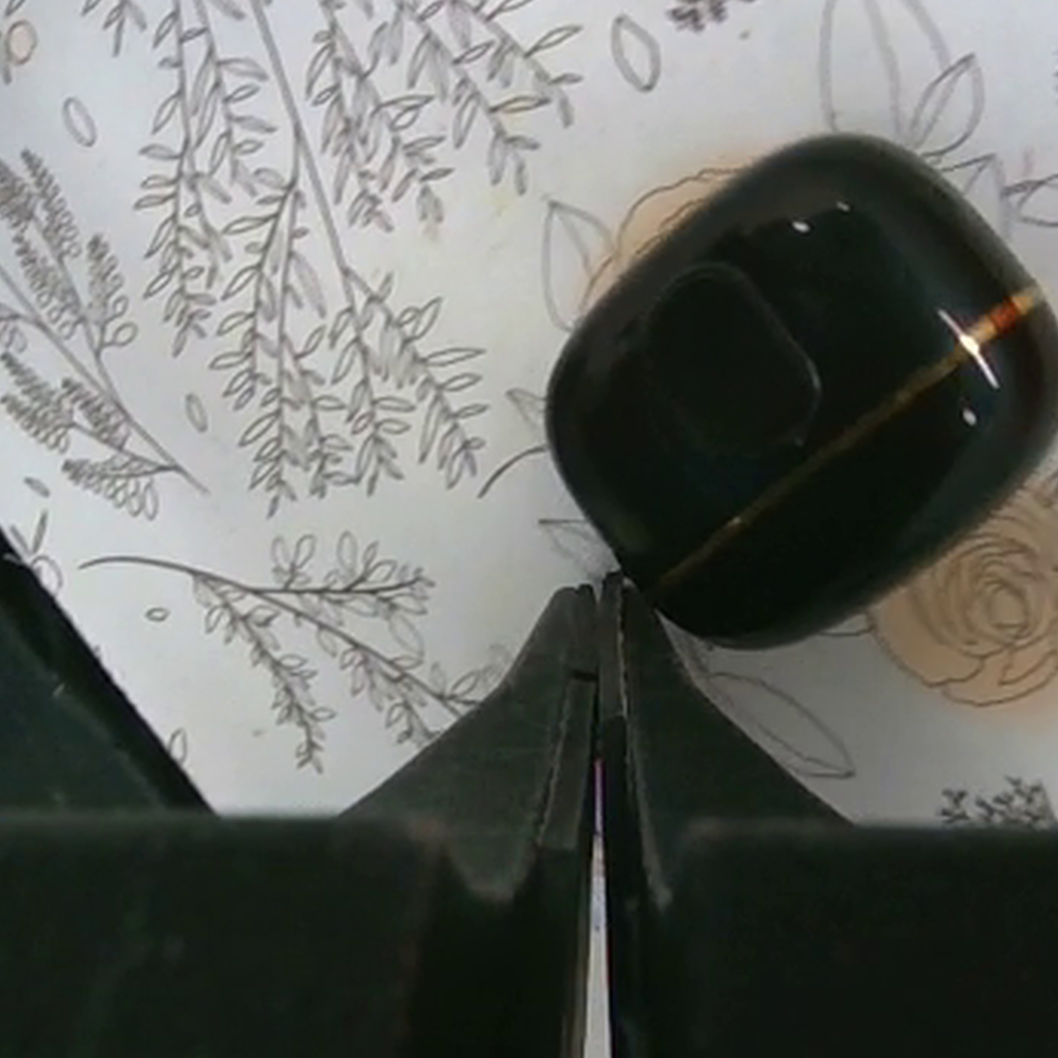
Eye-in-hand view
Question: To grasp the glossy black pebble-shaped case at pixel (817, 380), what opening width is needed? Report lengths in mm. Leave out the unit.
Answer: 51

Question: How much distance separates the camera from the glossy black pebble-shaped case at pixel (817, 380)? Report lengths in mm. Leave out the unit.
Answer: 118

